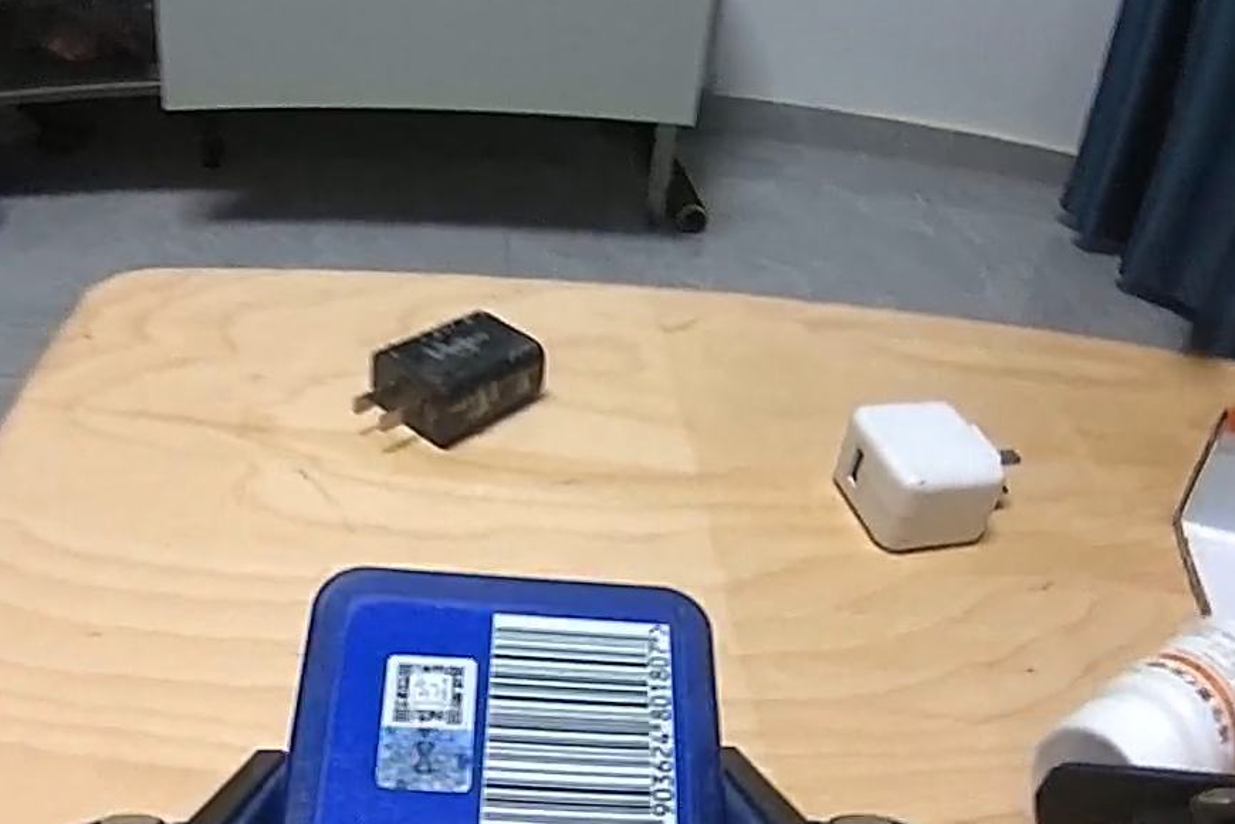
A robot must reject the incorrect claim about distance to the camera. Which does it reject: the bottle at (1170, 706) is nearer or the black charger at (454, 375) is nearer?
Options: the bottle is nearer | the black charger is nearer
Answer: the black charger is nearer
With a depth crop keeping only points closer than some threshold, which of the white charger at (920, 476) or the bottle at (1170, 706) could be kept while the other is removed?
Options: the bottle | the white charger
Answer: the bottle
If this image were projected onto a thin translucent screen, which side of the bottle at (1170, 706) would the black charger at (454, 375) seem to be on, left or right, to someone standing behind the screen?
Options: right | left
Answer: right
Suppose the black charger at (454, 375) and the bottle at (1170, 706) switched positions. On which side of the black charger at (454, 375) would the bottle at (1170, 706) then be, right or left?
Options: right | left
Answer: left
